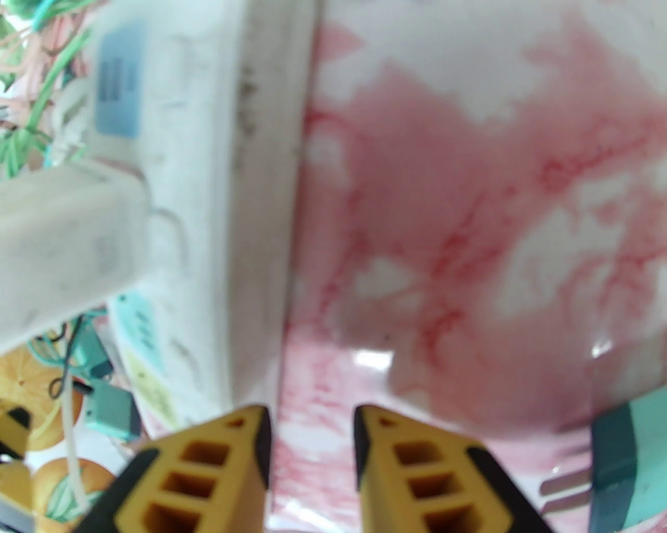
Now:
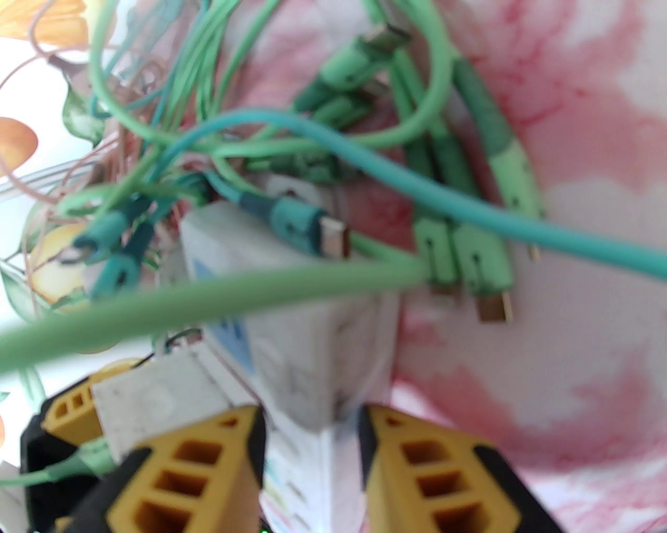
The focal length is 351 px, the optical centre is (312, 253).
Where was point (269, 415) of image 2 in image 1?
[144, 180]
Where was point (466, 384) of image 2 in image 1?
[393, 85]
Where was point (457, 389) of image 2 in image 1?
[383, 97]
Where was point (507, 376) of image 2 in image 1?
[440, 56]
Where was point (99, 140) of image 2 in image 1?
[11, 83]
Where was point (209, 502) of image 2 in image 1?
on the gripper
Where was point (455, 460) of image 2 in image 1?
on the gripper
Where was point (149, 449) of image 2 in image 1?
on the gripper
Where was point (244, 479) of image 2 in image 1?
on the gripper
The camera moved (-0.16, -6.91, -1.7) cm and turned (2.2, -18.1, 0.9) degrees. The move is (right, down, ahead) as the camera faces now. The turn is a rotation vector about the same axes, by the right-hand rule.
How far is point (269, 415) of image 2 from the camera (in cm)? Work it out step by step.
Match in image 1: (144, 180)
Lens distortion: too large to triangulate
Depth ≈ 10.7 cm
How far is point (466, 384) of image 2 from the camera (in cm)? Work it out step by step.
Match in image 1: (393, 85)
Lens distortion: too large to triangulate
Depth ≈ 7.8 cm
